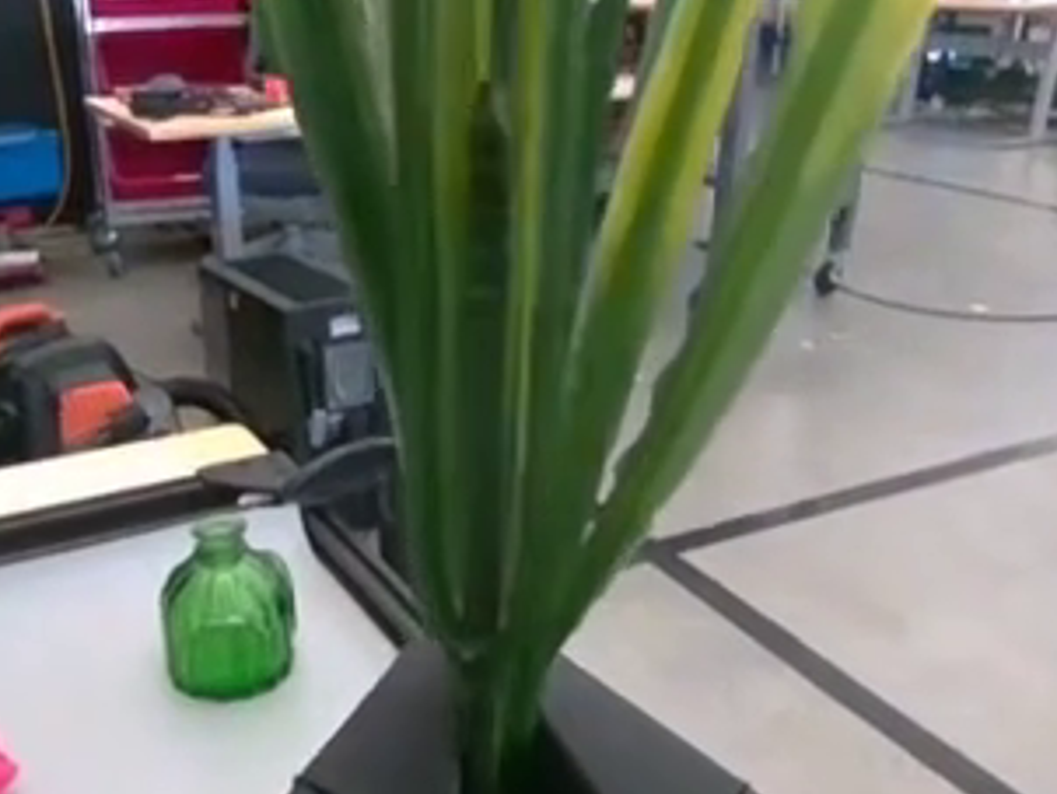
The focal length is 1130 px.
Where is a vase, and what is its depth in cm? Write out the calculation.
Location: (225, 596)
Endpoints: (229, 519), (229, 697)
Apparent size = 697 - 519 = 178 px
Real size ≈ 8.7 cm
Depth = focal length * real size / apparent size = 1130 * 8.7 / 178 = 55.2 cm
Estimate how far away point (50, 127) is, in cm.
421.2
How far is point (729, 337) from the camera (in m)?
0.083
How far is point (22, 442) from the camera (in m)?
1.805
